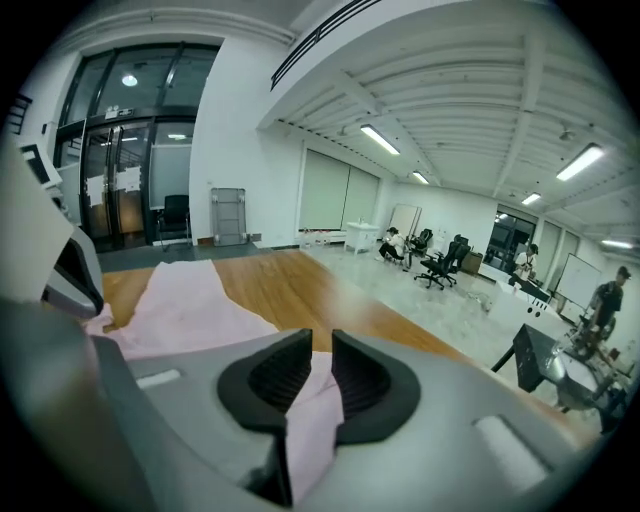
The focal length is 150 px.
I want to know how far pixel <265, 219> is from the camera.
3.19 m.
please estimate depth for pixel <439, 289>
That's 2.65 m.
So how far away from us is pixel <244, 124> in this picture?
The camera is 2.18 m from pixel <244, 124>.
